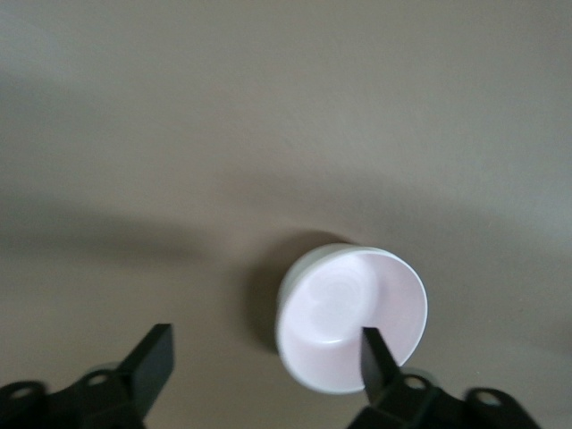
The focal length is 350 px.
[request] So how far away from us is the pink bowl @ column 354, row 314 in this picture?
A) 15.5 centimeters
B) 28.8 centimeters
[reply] B
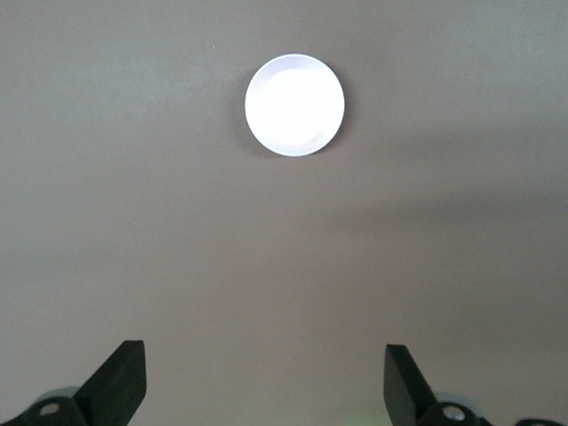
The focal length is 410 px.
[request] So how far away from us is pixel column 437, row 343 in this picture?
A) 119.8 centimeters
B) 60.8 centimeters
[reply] B
